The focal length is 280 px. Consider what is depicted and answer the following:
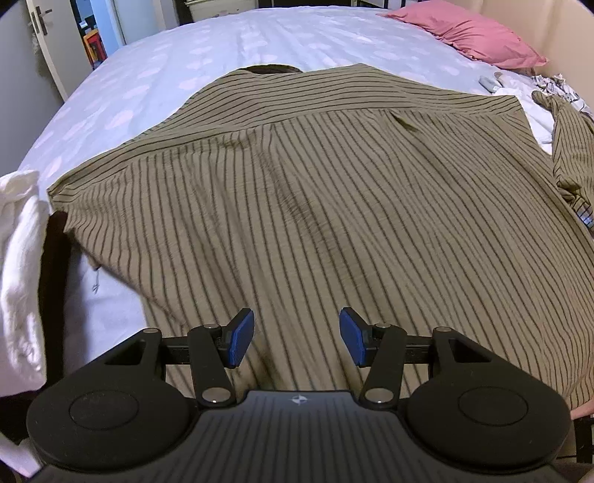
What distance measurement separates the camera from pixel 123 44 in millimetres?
2071

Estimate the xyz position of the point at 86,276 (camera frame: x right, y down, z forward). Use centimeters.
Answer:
(-25.9, 3.5, 25.8)

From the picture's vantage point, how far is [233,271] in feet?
0.795

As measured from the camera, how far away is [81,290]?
0.249 meters

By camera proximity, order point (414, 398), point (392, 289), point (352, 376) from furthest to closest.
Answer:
1. point (392, 289)
2. point (352, 376)
3. point (414, 398)

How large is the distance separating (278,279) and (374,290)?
3.35 inches

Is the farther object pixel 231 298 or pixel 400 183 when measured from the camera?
pixel 400 183

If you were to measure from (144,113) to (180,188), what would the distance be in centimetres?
31.8

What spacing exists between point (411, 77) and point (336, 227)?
1.671ft

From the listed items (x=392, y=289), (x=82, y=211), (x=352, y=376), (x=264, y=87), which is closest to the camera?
(x=352, y=376)

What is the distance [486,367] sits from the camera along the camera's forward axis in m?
0.061

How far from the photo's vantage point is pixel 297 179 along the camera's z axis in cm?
29.6

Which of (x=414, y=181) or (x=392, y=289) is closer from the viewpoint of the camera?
(x=392, y=289)

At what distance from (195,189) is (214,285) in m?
0.126

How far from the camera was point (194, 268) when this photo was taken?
238 mm

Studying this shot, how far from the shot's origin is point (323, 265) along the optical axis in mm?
248

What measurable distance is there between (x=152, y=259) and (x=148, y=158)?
0.556 ft

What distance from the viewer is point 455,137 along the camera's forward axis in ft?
1.183

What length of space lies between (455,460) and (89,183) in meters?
0.473

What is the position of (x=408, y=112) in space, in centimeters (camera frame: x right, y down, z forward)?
(17.0, -21.5, 37.9)

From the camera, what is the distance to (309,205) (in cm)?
27.7

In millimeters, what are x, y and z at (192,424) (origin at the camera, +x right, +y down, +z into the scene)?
(-24, 39, 49)

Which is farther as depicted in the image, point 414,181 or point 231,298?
point 414,181
